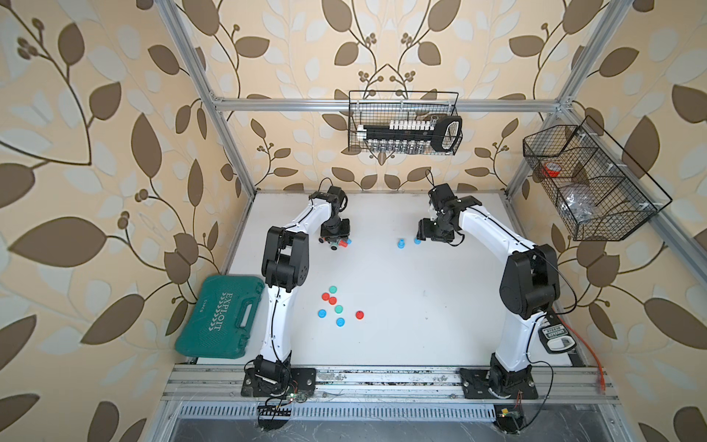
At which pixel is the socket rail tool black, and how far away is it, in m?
(442, 134), 0.851 m
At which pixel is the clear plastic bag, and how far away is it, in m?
(583, 211), 0.723 m
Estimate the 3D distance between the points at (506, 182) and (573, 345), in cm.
69.1
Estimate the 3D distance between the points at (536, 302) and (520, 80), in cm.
72.8
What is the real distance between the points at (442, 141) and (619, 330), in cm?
72.4
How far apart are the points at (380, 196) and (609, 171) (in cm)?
77.1
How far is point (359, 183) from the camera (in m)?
1.236
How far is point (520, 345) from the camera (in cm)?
59.1
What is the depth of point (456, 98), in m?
0.890
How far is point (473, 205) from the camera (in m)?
0.671
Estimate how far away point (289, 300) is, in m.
0.625
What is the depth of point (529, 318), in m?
0.544
